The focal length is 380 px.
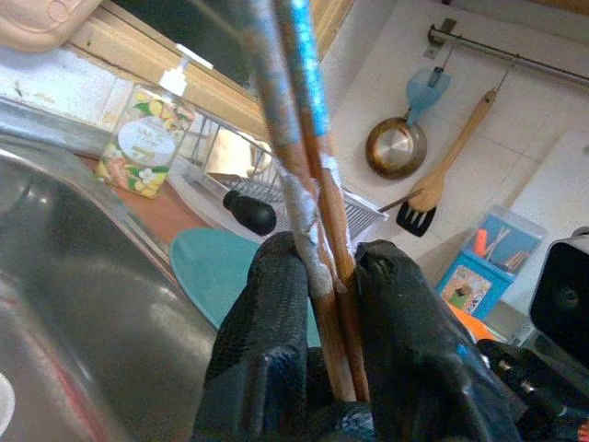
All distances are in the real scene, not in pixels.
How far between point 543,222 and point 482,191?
0.419 feet

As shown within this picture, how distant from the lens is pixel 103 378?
0.34 meters

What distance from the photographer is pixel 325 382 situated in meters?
0.10

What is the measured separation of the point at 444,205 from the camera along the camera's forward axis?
2.713 feet

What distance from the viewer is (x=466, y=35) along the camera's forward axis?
0.82 meters

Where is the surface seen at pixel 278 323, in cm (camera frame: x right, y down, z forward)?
(-0.3, 1.7, 6.4)

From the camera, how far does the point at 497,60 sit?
789 millimetres

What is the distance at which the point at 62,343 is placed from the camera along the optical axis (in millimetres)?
360

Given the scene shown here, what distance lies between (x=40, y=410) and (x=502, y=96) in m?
0.91

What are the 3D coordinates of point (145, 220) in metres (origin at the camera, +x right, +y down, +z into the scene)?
(-0.170, -0.003, 0.416)

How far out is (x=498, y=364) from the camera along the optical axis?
0.463 ft

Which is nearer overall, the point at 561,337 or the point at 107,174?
the point at 561,337

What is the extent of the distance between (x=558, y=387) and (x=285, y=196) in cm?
12.6

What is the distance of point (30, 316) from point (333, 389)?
40.0 cm

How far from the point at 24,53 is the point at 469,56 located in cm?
81.6

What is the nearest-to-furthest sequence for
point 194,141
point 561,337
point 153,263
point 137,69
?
1. point 561,337
2. point 153,263
3. point 137,69
4. point 194,141

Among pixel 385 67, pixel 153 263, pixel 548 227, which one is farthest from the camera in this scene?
pixel 385 67

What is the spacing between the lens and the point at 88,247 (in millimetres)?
369

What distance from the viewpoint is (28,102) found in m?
0.44

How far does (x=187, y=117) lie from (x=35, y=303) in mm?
262

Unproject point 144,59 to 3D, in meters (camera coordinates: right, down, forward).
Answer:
(-0.220, -0.236, 0.533)

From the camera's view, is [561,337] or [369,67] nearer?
[561,337]

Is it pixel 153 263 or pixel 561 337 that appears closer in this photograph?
pixel 561 337
